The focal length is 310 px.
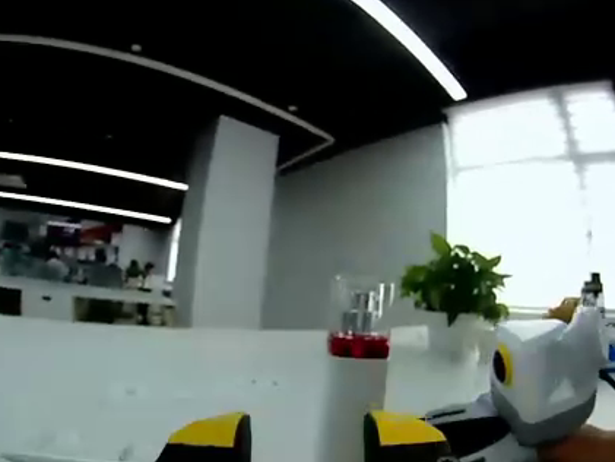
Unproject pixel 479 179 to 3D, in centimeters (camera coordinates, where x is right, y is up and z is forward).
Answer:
(143.1, 47.4, 228.7)

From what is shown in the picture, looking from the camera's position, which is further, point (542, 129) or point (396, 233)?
point (396, 233)

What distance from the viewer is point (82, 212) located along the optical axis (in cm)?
407.4

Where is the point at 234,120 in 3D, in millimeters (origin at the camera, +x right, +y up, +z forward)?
(-744, 1166, 3032)

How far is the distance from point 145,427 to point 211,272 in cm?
258.6

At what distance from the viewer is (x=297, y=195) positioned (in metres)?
4.102

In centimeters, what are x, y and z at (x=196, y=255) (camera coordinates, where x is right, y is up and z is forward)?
(-100.4, -20.2, 267.6)

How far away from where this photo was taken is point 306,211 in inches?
153.47

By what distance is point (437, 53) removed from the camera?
183.4 centimetres

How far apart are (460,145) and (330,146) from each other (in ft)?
5.609

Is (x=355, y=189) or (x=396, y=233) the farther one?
(x=355, y=189)

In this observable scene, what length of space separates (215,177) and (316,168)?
149.0cm

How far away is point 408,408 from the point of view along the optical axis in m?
0.371

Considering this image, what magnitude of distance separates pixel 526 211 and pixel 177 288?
3219mm

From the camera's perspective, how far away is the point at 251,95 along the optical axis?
2704 millimetres

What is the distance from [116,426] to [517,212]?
2565 millimetres

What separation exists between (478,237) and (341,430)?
2461 millimetres

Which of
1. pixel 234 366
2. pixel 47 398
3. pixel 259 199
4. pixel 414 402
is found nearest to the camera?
pixel 47 398

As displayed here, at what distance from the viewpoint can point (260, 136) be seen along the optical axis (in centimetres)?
321.7

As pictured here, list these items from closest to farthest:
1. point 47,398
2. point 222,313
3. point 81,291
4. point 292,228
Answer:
point 47,398 → point 81,291 → point 222,313 → point 292,228

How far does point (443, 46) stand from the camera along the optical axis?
1.979 meters

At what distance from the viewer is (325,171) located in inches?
149.10

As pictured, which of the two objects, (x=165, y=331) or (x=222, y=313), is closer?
(x=165, y=331)
